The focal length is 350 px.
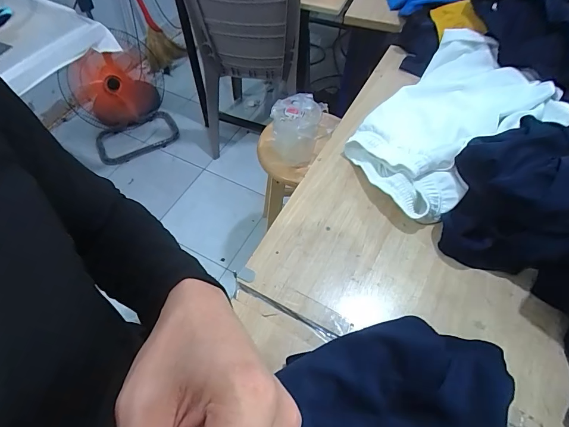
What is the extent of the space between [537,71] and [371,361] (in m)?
0.78

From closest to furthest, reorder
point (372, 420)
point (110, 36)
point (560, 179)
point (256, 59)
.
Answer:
1. point (372, 420)
2. point (560, 179)
3. point (110, 36)
4. point (256, 59)

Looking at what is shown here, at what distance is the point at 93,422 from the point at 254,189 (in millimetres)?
1538

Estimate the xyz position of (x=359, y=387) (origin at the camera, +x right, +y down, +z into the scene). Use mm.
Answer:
(91, 211, 426)

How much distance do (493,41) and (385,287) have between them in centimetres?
68.4

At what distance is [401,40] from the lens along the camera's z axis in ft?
3.08

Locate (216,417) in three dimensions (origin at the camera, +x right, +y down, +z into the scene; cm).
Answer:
(-2.7, 8.2, 13.8)

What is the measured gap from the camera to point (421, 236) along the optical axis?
613 millimetres

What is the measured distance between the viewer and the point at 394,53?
0.92m

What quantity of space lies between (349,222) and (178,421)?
49.7cm

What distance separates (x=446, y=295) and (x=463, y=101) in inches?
17.19

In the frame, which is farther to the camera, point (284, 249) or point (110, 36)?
point (110, 36)

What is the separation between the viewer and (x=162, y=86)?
7.411 ft

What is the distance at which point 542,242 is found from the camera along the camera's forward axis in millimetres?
508

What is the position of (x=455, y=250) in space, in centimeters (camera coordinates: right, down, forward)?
(27.7, 6.0, 57.9)

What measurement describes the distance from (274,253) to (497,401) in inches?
13.75

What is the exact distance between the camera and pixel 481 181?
0.57 meters

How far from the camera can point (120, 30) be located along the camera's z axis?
2.05 m

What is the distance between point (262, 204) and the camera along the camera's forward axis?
1.68 meters

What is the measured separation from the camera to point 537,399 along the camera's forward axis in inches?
18.67

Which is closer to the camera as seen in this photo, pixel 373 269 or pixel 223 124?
pixel 373 269

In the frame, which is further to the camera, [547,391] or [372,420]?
[547,391]

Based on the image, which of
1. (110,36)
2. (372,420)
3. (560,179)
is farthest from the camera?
(110,36)
